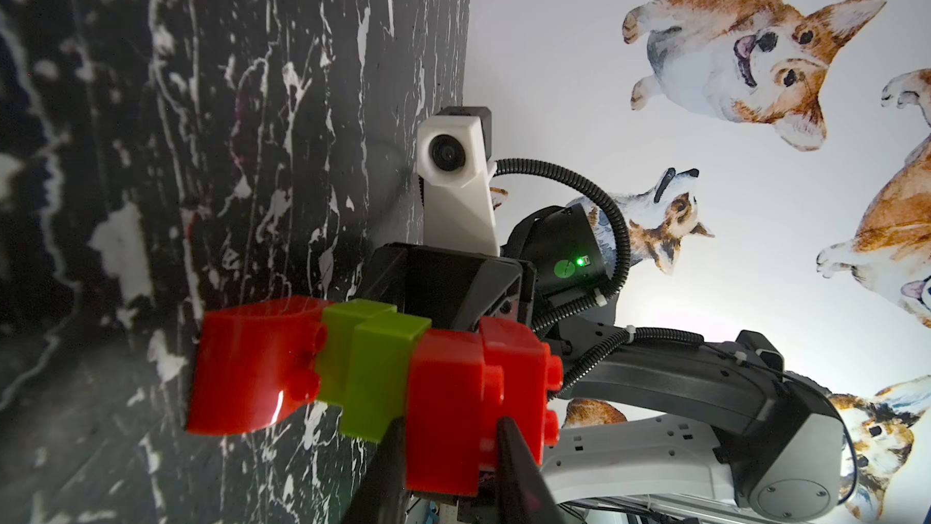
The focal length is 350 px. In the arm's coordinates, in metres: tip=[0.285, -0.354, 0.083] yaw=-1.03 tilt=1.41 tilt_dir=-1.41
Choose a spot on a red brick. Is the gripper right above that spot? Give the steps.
Red brick: at (450, 398)
Spot straight below the gripper: (273, 400)
Offset right in the image ≈ 0.005 m
Offset up in the image ≈ 0.013 m
Image right, in the arm's axes = (cos(yaw), sin(yaw)) = (cos(-1.03), sin(-1.03)) = (0.515, -0.857)
Image up, in the arm's axes = (-sin(yaw), cos(yaw)) = (0.857, 0.515)
Move = offset right · image right + offset up · image up = 0.005 · (0.515, -0.857) + 0.013 · (0.857, 0.515) = (0.014, 0.002) m
Target = tip + move = (0.285, -0.354) + (0.014, 0.002) = (0.299, -0.352) m
Length of the move = √(0.014² + 0.002²) = 0.014 m
Lined up (within 0.02 m)? 0.014 < 0.02, so yes
